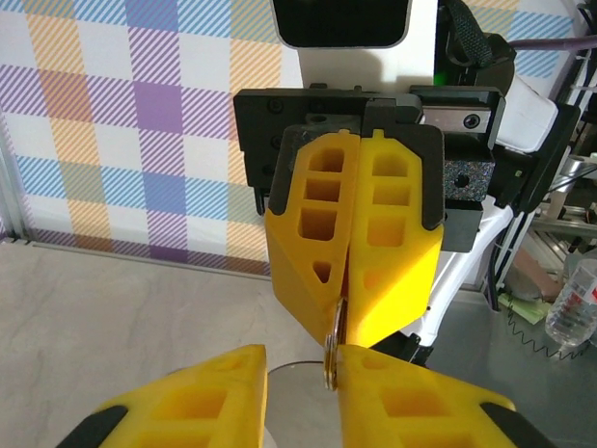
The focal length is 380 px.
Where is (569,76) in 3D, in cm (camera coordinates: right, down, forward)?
(43.4, -23.6, 60.1)

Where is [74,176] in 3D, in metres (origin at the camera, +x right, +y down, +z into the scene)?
(-0.466, -0.098, 0.781)

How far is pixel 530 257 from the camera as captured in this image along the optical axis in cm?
87.6

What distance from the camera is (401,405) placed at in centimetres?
7.4

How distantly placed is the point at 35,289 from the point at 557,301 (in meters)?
0.949

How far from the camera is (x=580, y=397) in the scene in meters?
0.592

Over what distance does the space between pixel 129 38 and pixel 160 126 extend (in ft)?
0.509

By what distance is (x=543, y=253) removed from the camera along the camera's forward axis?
0.973 meters

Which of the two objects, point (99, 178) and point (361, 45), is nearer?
point (361, 45)

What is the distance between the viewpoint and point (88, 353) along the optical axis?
0.567 metres

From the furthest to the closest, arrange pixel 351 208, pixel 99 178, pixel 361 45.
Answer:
pixel 99 178
pixel 361 45
pixel 351 208

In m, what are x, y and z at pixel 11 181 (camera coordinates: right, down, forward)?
(-0.598, -0.088, 0.778)

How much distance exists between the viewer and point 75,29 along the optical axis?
25.17 inches

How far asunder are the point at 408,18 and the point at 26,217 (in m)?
0.963

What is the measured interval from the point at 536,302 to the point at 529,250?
0.265 meters

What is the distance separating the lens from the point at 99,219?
2.718ft

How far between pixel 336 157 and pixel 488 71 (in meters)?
0.169

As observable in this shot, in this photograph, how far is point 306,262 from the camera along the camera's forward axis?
101 mm

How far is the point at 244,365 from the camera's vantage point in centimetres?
7.9

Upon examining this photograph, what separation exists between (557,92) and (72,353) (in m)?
0.878

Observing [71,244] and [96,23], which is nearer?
[96,23]

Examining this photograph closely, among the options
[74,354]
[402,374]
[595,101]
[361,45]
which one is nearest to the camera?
[402,374]

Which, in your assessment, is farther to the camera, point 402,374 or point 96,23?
point 96,23
